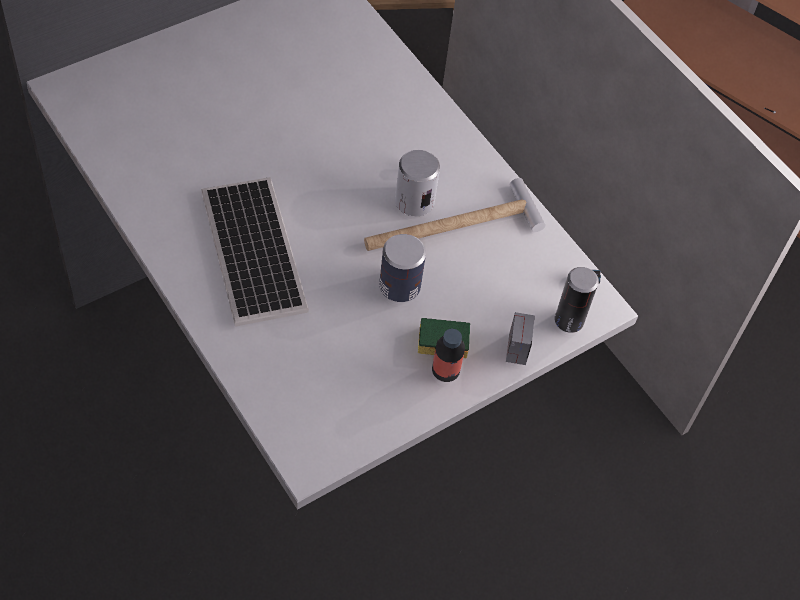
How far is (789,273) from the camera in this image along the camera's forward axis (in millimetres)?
3366

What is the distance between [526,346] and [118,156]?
84.9 centimetres

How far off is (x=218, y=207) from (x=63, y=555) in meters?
0.94

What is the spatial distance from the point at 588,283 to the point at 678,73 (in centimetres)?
57.3

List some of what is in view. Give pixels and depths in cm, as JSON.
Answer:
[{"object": "keyboard", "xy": [254, 252], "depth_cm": 228.9}, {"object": "can", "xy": [402, 267], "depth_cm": 218.0}]

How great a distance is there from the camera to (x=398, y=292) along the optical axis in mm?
2240

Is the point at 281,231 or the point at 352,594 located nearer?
the point at 281,231

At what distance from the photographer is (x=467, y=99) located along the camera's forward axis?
10.734 ft

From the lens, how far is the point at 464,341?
7.212 ft

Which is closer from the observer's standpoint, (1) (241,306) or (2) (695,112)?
(1) (241,306)

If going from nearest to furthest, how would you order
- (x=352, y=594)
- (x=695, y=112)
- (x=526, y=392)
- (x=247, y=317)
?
(x=247, y=317) → (x=695, y=112) → (x=352, y=594) → (x=526, y=392)

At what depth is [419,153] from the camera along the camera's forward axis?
2320 mm

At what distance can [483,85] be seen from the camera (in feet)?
10.40

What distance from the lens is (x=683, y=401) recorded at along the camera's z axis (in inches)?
118.06

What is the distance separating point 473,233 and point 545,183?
79.5 cm

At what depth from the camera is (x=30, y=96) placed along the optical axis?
2526 mm

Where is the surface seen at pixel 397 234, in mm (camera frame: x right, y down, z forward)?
(-4, -118, 2321)

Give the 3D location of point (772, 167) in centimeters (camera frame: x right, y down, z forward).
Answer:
(68.5, -24.4, 237.1)
